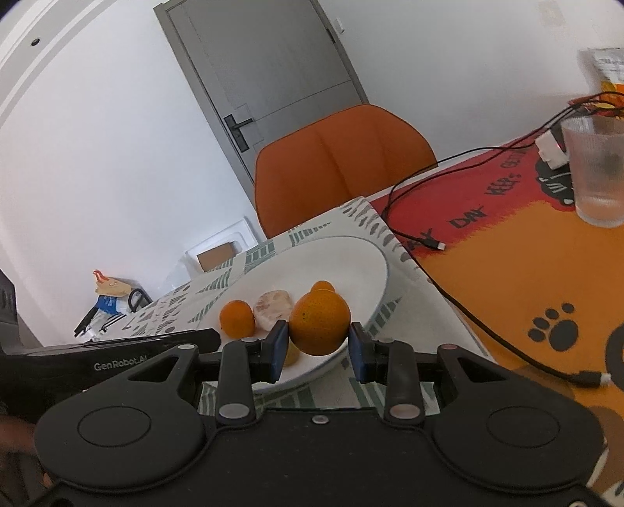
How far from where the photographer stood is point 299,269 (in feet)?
1.100

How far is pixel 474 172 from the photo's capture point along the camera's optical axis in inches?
16.41

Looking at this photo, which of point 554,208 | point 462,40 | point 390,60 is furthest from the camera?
point 390,60

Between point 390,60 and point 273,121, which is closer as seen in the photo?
point 390,60

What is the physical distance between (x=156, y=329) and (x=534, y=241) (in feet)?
1.761

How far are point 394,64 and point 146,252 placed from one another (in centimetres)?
179.7

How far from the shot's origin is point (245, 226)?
171.1 centimetres

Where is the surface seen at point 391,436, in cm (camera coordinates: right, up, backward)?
(1.4, -3.6, -4.9)

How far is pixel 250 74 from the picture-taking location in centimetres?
137.8

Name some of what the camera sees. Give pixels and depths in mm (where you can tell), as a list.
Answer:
- plate [351, 253]: 295 mm
- bigger orange [318, 326]: 130 mm
- black cable [477, 320]

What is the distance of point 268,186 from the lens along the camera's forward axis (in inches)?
27.77

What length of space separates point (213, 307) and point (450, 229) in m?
0.291

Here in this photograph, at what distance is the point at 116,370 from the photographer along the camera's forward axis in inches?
4.38

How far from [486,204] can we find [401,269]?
0.170m

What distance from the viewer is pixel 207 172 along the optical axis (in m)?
1.573

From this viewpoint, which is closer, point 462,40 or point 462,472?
point 462,472

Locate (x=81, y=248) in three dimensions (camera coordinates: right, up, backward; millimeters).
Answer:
(-1723, 66, -1581)

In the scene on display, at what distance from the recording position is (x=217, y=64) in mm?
1318
